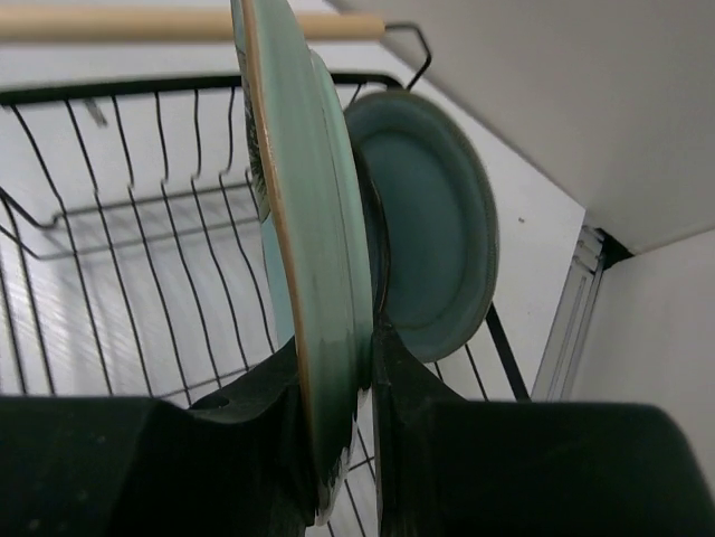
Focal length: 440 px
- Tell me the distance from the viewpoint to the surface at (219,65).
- Approx. 47.8 cm
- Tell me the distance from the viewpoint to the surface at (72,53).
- Approx. 41.9 cm
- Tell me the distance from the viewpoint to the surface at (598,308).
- Approx. 64.0 cm
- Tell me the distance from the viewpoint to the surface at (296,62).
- Approx. 9.4 cm
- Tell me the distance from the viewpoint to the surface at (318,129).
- Approx. 9.8 cm
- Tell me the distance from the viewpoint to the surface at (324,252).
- Approx. 9.6 cm
